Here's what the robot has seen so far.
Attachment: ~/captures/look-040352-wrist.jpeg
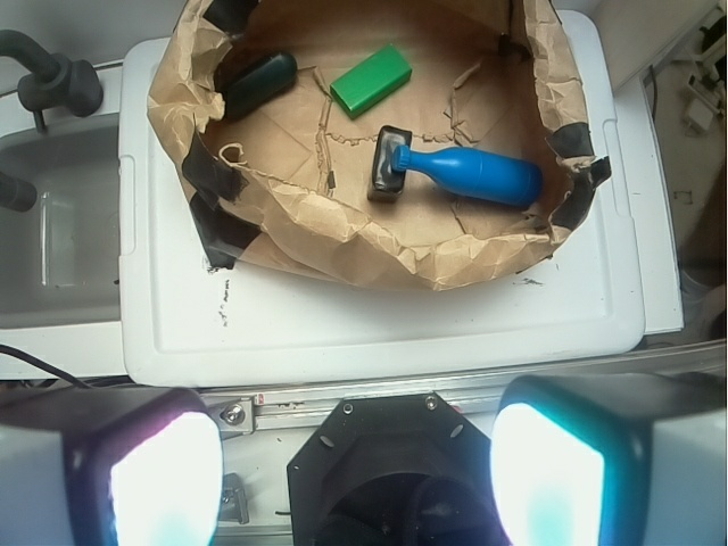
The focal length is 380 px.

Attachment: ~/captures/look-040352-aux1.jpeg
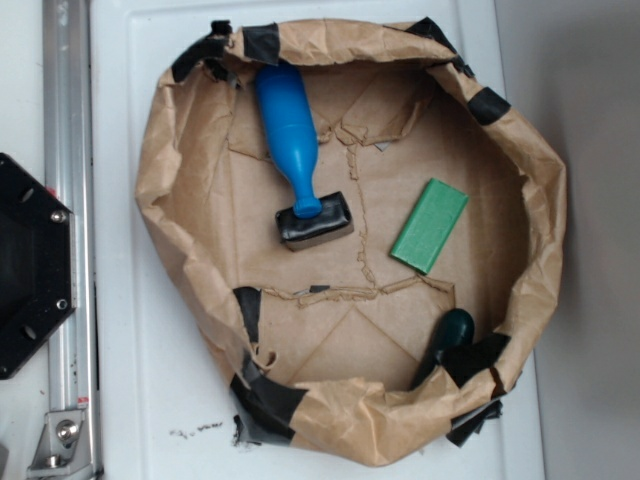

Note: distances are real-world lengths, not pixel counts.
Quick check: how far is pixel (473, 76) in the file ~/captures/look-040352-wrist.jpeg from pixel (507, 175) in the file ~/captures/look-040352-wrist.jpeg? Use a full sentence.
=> The real-world distance between pixel (473, 76) in the file ~/captures/look-040352-wrist.jpeg and pixel (507, 175) in the file ~/captures/look-040352-wrist.jpeg is approximately 4.1 inches.
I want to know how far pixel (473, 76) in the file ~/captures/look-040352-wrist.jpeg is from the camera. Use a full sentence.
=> Measured from the camera, pixel (473, 76) in the file ~/captures/look-040352-wrist.jpeg is 11.8 inches away.
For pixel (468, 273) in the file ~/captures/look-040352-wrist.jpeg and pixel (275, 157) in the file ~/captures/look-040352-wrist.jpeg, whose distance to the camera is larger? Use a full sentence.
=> Between pixel (468, 273) in the file ~/captures/look-040352-wrist.jpeg and pixel (275, 157) in the file ~/captures/look-040352-wrist.jpeg, the more distant from the lens is pixel (275, 157) in the file ~/captures/look-040352-wrist.jpeg.
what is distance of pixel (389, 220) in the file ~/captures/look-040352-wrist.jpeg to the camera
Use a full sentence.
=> Pixel (389, 220) in the file ~/captures/look-040352-wrist.jpeg appears at a camera distance of 11.4 inches.
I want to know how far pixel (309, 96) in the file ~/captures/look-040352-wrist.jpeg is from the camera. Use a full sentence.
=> The estimated depth of pixel (309, 96) in the file ~/captures/look-040352-wrist.jpeg from the camera is 11.9 inches.
